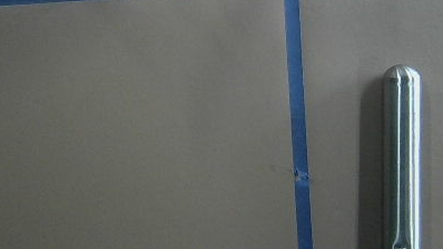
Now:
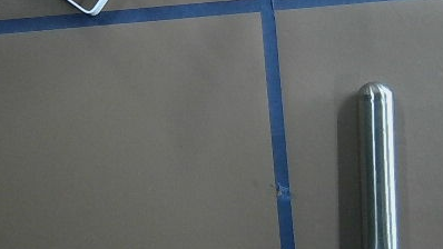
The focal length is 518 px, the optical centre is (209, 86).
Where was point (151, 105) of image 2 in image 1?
[166, 83]
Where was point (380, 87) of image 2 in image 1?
[407, 70]
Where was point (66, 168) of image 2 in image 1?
[75, 147]
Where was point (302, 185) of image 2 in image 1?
[321, 170]
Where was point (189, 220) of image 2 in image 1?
[203, 204]
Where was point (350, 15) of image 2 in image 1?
out of view
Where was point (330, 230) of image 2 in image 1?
[349, 218]
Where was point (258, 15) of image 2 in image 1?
out of view
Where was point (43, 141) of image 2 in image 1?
[53, 119]
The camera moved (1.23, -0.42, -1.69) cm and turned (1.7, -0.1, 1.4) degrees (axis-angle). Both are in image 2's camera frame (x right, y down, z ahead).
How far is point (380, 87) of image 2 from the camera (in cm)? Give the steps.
Same point in image 1: (407, 70)
Lens distortion: small
Without the rotation = (407, 70) rotated by (-1.7, 0.1, -1.4) degrees = (408, 81)
Disparity in x = 408 - 380 = 28 px
Pixels from centre = 408 - 209 = 199 px
Depth = (focal length · move right - pixels from centre · move ahead) / disparity = (518 · 1.23 - 199 · (-1.69)) / 28 = (637.14 - (-336.31)) / 28 = 973.45 / 28 = 34.8 cm
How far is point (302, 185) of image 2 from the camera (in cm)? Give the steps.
Same point in image 1: (321, 170)
Lens distortion: small
Without the rotation = (321, 170) rotated by (-1.7, 0.1, -1.4) degrees = (325, 183)
Disparity in x = 325 - 302 = 23 px
Pixels from centre = 325 - 209 = 116 px
Depth = (focal length · move right - pixels from centre · move ahead) / disparity = (518 · 1.23 - 116 · (-1.69)) / 23 = (637.14 - (-196.04)) / 23 = 833.18 / 23 = 36.2 cm
